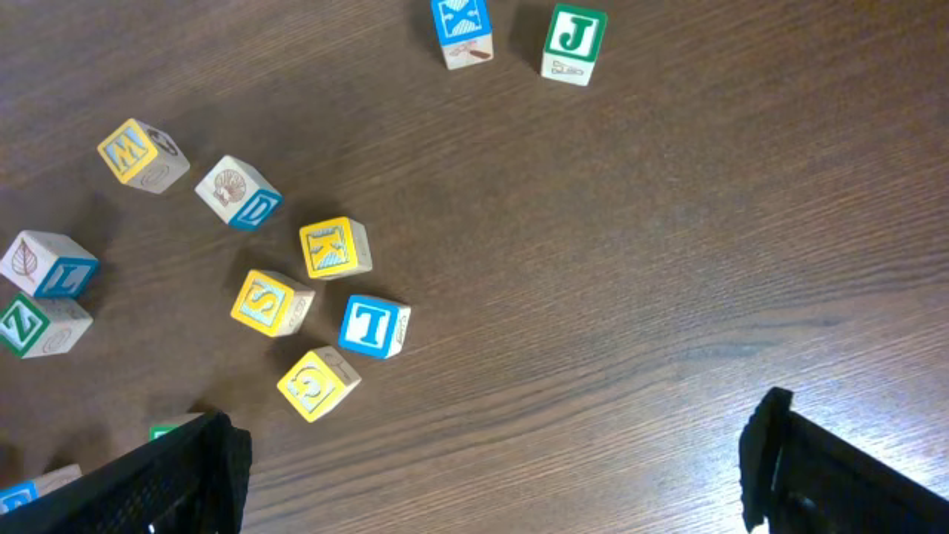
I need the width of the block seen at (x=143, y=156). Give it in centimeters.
About 4.0 centimeters.
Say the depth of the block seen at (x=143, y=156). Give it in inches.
About 11.5 inches.
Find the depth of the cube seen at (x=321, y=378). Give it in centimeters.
About 27.3 centimeters.
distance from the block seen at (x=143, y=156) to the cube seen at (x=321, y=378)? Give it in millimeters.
About 176 millimeters.
